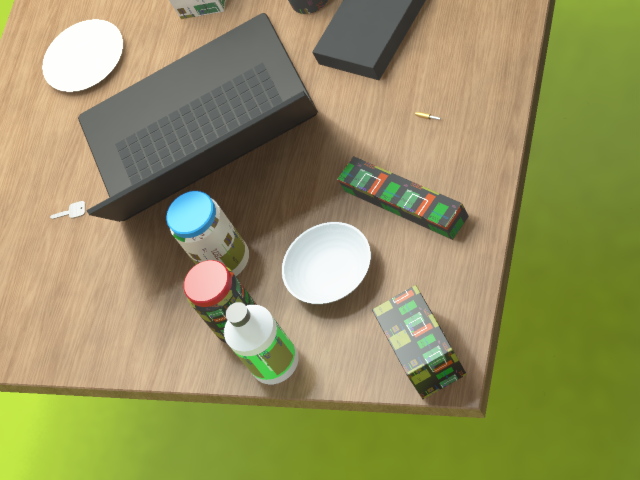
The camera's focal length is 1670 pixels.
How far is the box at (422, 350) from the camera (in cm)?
220.5
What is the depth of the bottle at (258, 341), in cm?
227.1
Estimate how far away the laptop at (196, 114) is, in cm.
258.4
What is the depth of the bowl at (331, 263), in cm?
242.7
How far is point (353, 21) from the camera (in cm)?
254.0
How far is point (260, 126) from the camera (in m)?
2.351
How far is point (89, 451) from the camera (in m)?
3.204
